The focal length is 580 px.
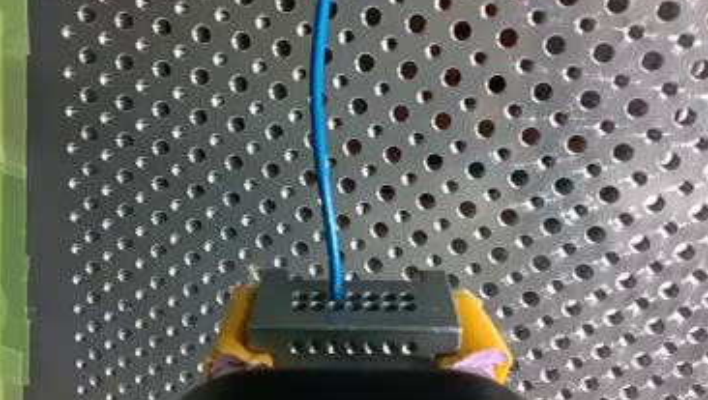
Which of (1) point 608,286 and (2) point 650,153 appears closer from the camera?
(2) point 650,153

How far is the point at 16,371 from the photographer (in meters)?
0.375

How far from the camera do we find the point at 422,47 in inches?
10.43

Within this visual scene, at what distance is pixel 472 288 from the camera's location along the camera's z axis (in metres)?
0.297

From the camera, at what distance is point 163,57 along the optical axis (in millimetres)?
289

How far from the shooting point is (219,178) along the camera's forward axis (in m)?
0.307

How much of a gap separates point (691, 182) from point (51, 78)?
314mm

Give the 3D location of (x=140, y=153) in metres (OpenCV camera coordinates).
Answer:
(-0.113, -0.024, 0.308)

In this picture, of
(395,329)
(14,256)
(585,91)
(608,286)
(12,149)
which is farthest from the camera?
(14,256)

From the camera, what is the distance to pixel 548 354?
0.300m

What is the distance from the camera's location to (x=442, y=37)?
262 millimetres

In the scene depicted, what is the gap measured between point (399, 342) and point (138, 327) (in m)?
0.278

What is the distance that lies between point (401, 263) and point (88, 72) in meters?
0.187

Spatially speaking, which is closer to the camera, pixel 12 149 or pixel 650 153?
pixel 650 153

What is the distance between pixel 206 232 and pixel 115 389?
13.3cm

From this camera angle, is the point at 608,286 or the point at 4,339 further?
the point at 4,339

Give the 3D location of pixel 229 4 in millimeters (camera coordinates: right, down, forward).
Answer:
(-58, -91, 275)

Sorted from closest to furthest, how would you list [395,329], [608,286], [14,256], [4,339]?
[395,329] → [608,286] → [14,256] → [4,339]

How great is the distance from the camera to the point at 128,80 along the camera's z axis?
29.6 cm

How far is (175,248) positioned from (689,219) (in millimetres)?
258

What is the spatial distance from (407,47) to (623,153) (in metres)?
0.108

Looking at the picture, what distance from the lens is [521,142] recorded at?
0.269 meters

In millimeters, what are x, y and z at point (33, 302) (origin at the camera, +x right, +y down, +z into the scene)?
(-196, 63, 353)
